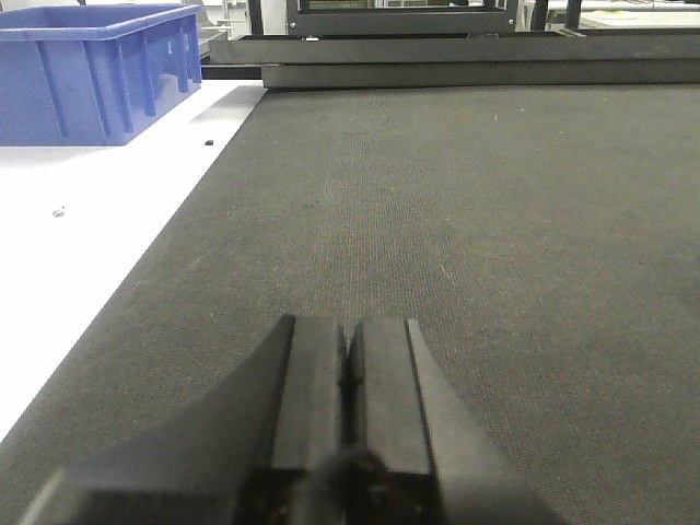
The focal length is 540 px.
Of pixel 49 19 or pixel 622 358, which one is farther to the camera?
pixel 49 19

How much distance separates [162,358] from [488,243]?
0.263 meters

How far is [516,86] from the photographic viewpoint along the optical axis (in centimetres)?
101.7

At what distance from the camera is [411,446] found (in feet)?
0.246

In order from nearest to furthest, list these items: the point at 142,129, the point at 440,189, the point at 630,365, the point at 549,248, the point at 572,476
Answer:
the point at 572,476, the point at 630,365, the point at 549,248, the point at 440,189, the point at 142,129

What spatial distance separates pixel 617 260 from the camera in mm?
403

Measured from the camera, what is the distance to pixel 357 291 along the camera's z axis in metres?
0.378

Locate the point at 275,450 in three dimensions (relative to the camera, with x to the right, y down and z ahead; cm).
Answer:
(-0.8, 2.8, 7.2)

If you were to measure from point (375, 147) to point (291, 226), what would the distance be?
248 mm

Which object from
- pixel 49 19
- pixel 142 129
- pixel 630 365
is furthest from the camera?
pixel 49 19

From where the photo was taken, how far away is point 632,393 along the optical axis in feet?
0.928

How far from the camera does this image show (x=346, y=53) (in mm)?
1143

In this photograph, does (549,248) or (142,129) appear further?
(142,129)

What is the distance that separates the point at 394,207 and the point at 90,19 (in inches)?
34.90

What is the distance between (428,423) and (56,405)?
27.4 cm

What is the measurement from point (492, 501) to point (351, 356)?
39 millimetres

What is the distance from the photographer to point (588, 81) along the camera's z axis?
1.042m

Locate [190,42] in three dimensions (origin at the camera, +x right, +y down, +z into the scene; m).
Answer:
(-0.299, -0.402, 1.110)

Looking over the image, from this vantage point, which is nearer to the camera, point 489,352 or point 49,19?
point 489,352

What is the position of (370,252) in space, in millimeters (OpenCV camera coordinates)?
(26, 11, 432)

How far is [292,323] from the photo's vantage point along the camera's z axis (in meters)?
0.108

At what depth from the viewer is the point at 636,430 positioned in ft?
0.857

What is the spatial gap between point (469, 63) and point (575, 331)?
0.869 m
